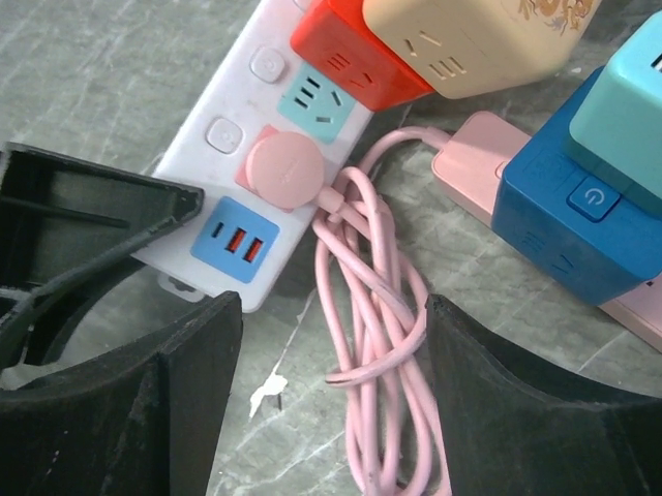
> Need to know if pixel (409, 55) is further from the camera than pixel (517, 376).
Yes.
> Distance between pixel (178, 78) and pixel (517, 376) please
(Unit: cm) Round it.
34 cm.
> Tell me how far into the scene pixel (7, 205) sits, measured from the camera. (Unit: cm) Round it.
19 cm.
